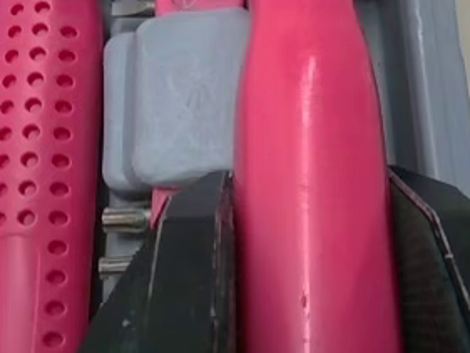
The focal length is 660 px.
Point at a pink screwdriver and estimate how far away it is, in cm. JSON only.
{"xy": [310, 74], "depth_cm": 8.7}
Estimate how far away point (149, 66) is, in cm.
10.7
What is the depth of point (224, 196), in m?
0.085
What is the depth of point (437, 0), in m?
0.117
